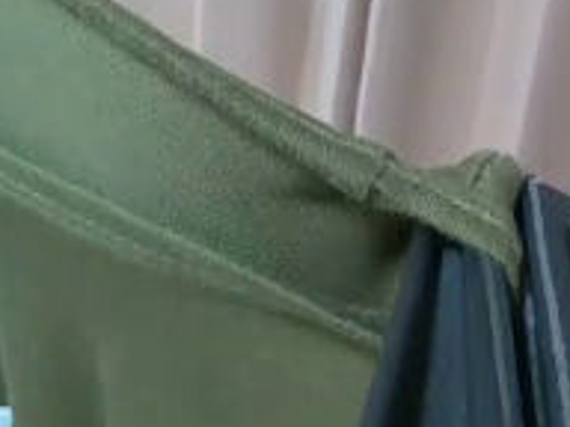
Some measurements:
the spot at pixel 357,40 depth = 97.6cm
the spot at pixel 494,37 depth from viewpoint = 88.1cm
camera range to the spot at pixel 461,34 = 89.4cm
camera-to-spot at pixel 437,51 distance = 91.1cm
